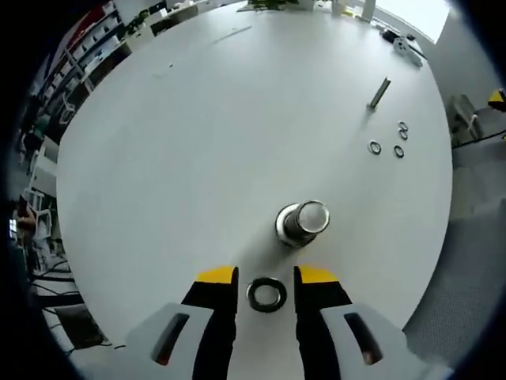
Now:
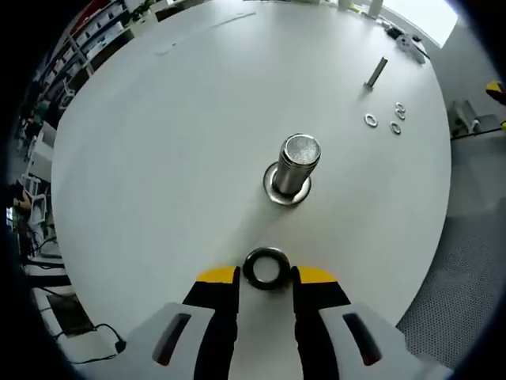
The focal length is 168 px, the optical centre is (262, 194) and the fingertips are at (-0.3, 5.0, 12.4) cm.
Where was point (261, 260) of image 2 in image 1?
[263, 288]
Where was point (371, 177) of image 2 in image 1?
[375, 206]
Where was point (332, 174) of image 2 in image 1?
[339, 201]
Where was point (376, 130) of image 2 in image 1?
[380, 156]
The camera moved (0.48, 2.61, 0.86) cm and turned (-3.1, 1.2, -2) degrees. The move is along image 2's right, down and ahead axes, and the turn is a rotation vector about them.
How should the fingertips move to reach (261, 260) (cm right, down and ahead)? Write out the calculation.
Same point in image 1: (263, 288)
Lens distortion: too large to triangulate
Depth ≈ 12.8 cm
Right of the camera ≈ -0.1 cm
Down from the camera ≈ 5.4 cm
From the fingertips = (right, down, depth) - fingertips = (-0.1, 5.4, 12.8) - (-0.3, 5.0, 12.4) = (0.2, 0.4, 0.4) cm
Would the fingertips close on that exact spot? yes
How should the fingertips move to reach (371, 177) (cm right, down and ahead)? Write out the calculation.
Same point in image 1: (375, 206)
Lens distortion: too large to triangulate
Depth ≈ 14.4 cm
Right of the camera ≈ 11.1 cm
Down from the camera ≈ -1.7 cm
From the fingertips = (right, down, depth) - fingertips = (11.1, -1.7, 14.4) - (-0.3, 5.0, 12.4) = (11.4, -6.7, 2.0) cm
Would the fingertips close on that exact spot? no
